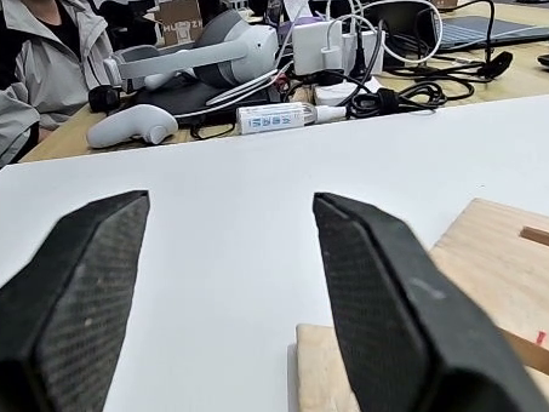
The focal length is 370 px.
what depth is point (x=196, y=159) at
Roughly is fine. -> In camera coordinates, point (x=196, y=159) has a depth of 0.42 meters.
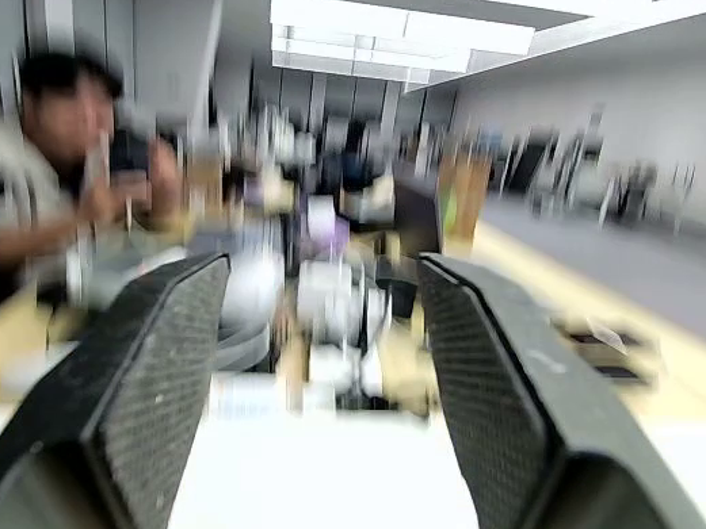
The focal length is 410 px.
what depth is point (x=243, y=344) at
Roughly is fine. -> In camera coordinates, point (x=243, y=344) has a depth of 0.53 meters.
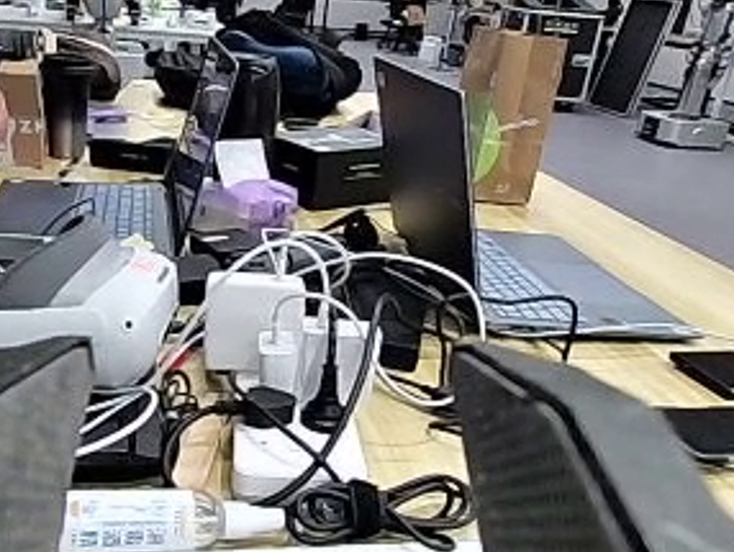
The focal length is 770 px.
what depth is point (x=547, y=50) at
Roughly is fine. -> In camera coordinates, point (x=547, y=50) has a depth of 1.34 meters.
